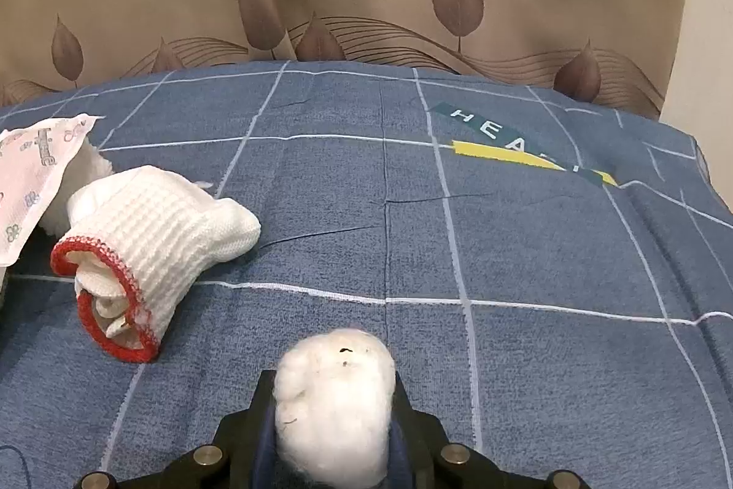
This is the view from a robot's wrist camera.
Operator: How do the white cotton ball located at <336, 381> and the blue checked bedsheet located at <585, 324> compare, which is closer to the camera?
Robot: the white cotton ball
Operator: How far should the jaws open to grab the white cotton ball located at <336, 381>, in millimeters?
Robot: approximately 30mm
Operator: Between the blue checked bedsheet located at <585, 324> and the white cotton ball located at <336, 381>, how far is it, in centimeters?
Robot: approximately 12.0cm
